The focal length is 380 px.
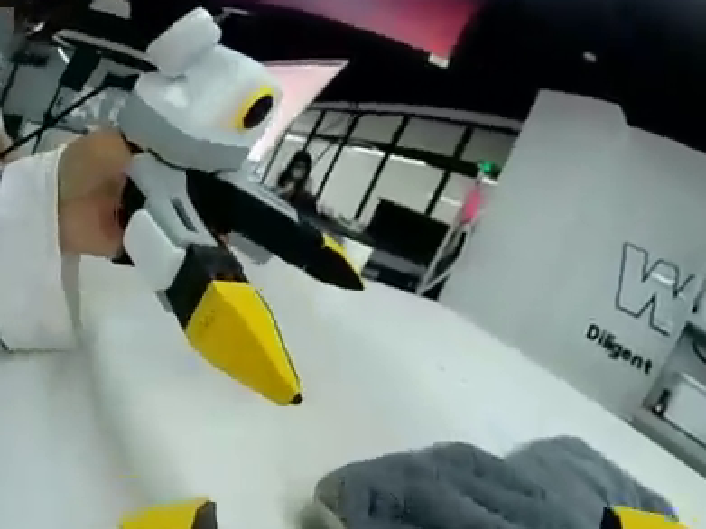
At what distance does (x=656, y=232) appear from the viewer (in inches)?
79.48

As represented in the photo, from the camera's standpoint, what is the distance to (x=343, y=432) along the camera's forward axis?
9.83 inches

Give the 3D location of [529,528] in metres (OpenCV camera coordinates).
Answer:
(0.092, 0.137, 0.151)

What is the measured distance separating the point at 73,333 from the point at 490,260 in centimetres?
283.0

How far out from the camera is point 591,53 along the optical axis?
190.2cm

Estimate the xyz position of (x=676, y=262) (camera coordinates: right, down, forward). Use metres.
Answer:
(2.113, -0.127, 1.881)

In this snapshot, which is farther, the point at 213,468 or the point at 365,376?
the point at 365,376

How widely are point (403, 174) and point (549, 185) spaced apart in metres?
2.066

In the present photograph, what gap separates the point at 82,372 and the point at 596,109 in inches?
129.59

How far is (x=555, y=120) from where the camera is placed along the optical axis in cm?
260.1

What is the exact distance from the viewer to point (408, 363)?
460mm

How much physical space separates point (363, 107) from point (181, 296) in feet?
17.909

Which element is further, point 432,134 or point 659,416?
point 432,134

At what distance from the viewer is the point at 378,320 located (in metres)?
0.616

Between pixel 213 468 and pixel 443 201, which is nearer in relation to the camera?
pixel 213 468

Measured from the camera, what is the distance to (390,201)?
4.280 meters

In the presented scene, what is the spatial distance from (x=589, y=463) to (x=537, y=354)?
244.1 cm

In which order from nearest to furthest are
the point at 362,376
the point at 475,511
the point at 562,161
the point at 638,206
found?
the point at 475,511
the point at 362,376
the point at 638,206
the point at 562,161

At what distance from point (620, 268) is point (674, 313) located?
500 mm

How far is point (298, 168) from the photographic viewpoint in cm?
309.4

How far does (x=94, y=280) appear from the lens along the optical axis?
0.993 ft

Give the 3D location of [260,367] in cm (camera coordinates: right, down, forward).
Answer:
(-3.3, 3.5, 13.0)

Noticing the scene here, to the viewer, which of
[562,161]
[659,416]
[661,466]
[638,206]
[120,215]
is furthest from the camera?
[562,161]
